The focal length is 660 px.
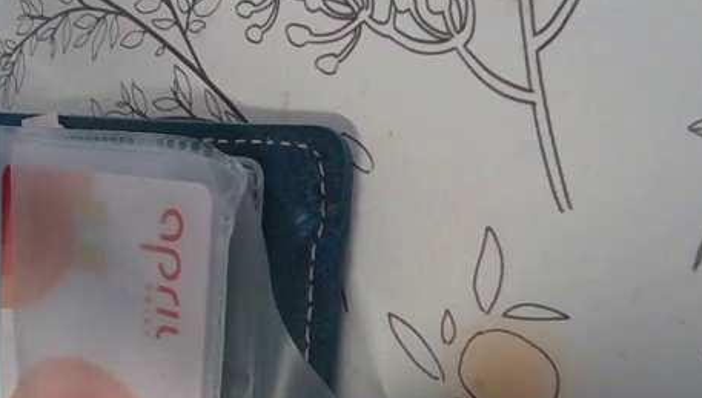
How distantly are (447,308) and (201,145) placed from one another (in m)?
0.044

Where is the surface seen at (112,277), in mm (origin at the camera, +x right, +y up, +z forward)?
(-37, -12, 99)

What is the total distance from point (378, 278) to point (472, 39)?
0.108ft

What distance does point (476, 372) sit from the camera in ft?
0.275

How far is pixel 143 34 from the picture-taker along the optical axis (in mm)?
112

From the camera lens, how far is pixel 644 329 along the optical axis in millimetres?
74

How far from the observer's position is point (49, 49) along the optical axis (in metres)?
0.125

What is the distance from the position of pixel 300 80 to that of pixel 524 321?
46 millimetres

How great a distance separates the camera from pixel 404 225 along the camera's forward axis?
88mm

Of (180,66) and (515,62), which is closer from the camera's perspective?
(515,62)

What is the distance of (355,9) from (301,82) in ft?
0.041

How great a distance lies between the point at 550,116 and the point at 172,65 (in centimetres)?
6.2

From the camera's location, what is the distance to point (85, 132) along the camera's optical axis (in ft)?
0.361

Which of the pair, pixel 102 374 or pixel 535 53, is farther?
pixel 102 374

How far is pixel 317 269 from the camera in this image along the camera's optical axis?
92 mm

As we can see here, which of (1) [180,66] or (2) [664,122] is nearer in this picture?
(2) [664,122]

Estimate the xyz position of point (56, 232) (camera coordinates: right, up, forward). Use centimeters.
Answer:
(-4.9, -0.6, 10.7)

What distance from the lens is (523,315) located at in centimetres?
8.1

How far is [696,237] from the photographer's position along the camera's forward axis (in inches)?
2.80

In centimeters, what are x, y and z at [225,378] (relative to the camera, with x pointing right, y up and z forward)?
(-1.8, -2.6, 9.2)
